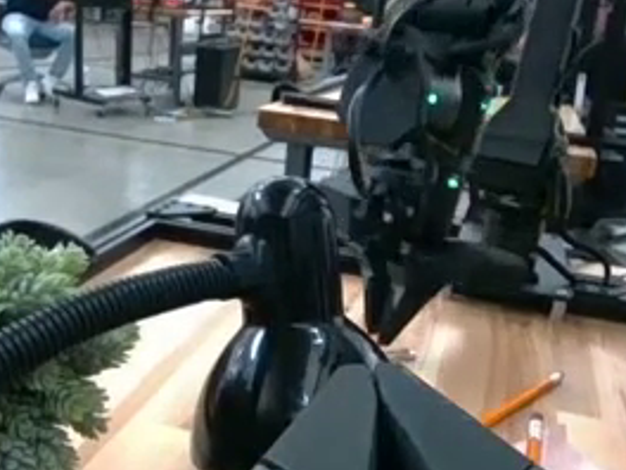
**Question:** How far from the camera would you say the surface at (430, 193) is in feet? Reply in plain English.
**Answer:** Looks like 1.6 ft.

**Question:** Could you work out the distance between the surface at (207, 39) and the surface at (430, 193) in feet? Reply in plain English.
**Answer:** The distance is about 17.1 ft.

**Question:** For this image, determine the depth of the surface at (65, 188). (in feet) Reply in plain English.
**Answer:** I'd say 12.4 ft.

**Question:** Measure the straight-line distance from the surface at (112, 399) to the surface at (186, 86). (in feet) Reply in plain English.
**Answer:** About 17.9 ft apart.

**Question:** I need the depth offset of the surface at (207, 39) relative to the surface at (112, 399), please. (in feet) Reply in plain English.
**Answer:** That's about 16.3 ft.

